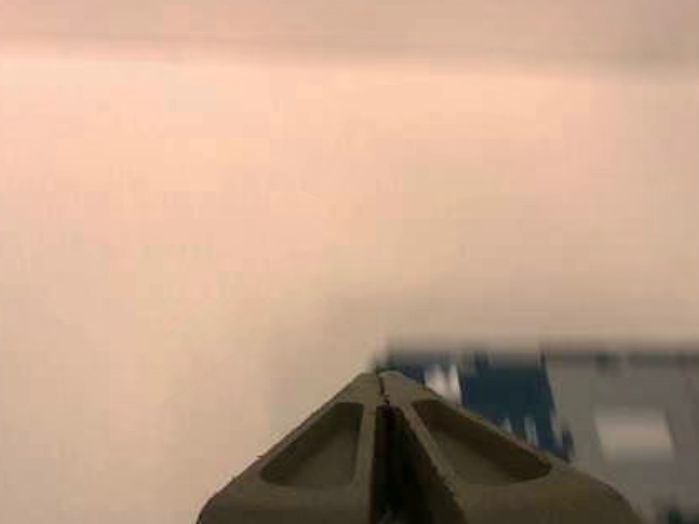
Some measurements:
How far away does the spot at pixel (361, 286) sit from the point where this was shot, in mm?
563 mm.
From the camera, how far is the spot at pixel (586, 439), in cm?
43.1 cm.
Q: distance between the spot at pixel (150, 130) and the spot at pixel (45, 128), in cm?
8.5 cm.
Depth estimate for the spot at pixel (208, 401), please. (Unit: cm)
48.3 cm.
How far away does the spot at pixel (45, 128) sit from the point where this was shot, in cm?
59.7 cm.
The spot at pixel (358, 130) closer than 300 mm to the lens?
No.
